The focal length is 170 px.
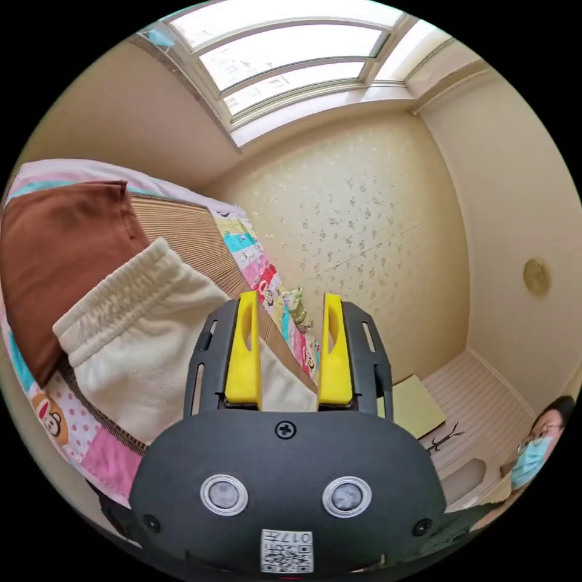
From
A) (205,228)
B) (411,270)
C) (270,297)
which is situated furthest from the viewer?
(411,270)

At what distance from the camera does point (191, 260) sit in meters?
0.599

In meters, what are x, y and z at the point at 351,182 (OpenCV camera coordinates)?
(0.646, -1.274, 1.594)

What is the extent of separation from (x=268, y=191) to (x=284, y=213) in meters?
0.310

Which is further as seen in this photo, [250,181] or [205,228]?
[250,181]

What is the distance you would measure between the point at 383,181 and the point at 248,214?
160.8cm

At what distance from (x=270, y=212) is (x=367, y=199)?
1.101 m

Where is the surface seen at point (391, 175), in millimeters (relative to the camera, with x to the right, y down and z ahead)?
(1170, -1451, 1532)

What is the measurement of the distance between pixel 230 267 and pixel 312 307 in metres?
1.276

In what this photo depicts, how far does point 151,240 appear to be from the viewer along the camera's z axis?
1.376 feet

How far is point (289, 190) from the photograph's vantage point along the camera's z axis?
163.3 cm

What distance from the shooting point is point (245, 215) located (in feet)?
5.319

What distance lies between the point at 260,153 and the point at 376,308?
2.318m

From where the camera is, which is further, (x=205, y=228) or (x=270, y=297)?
(x=270, y=297)

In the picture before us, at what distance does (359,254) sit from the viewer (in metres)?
1.833

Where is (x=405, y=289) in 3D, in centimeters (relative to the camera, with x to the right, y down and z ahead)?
(145.5, -10.1, 194.8)

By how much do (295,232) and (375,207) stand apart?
0.976 metres

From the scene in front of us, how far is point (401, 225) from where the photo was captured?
5.617 ft

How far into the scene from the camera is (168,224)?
0.525 m

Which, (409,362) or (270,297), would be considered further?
(409,362)

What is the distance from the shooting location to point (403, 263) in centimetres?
184.8

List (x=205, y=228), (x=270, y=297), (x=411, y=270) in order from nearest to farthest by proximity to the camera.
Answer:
1. (x=205, y=228)
2. (x=270, y=297)
3. (x=411, y=270)

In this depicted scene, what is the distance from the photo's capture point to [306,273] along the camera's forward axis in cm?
189.7
